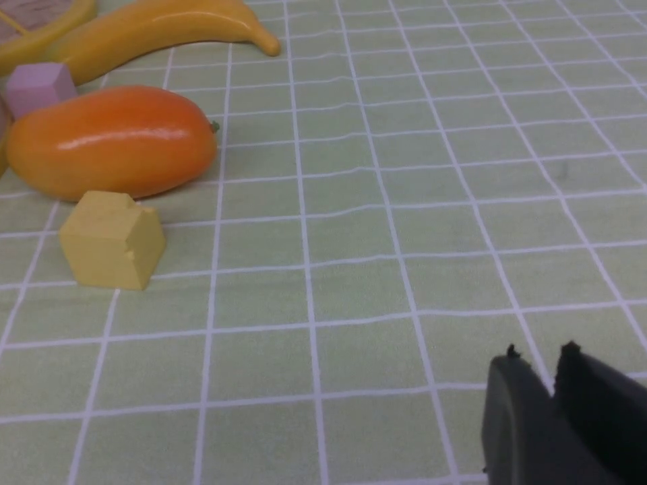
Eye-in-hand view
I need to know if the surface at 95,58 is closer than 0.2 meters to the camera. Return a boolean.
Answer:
false
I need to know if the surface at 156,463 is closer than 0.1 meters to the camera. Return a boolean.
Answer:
false
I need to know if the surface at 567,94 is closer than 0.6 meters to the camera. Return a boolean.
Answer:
true
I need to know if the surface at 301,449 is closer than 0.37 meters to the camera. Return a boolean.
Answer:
true
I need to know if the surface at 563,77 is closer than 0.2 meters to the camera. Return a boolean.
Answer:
false
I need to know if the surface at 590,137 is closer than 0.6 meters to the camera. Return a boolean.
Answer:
true
